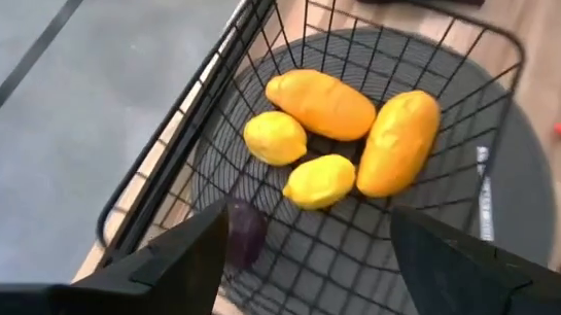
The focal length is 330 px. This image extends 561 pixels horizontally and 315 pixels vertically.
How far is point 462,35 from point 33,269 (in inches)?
59.45

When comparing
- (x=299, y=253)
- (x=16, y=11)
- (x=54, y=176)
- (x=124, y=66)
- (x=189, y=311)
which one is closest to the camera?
(x=189, y=311)

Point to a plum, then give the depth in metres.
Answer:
(244, 233), 0.285 metres

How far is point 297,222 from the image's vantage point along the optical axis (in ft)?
1.11

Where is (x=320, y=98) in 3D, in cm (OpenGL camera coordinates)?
(4.0, 5.8, -32.8)

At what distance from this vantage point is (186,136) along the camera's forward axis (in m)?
0.37

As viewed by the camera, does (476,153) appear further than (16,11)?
No

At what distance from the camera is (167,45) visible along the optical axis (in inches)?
58.85

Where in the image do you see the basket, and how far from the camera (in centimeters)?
(366,233), 33.1 centimeters

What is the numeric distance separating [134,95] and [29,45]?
0.61 metres

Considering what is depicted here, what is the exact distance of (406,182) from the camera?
12.04 inches

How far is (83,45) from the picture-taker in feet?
5.03

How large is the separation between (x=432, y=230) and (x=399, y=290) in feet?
0.86

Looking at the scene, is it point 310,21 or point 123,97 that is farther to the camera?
point 123,97

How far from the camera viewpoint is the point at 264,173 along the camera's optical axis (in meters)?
0.36

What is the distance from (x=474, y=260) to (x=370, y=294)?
0.888ft

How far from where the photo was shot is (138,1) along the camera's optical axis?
159.5 centimetres

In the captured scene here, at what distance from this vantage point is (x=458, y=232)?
8.3 centimetres

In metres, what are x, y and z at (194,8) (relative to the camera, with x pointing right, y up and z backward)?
(-0.400, 0.689, -1.554)
